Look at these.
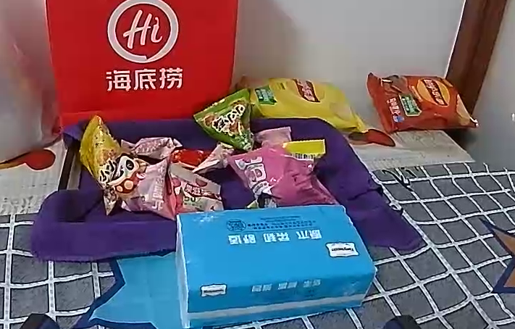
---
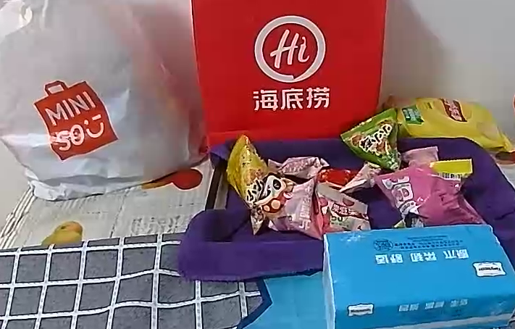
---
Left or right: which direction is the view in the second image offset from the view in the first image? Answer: left
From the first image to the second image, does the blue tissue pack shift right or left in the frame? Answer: right
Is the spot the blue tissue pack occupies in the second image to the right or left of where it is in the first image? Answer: right
